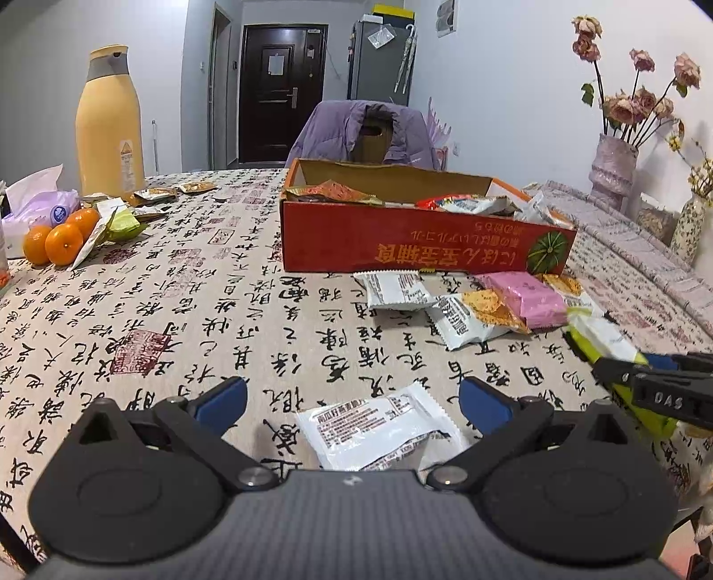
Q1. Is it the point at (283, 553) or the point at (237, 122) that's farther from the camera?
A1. point at (237, 122)

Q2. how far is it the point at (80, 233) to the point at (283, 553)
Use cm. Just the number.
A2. 42.8

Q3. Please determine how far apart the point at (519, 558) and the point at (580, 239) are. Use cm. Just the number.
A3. 64.4

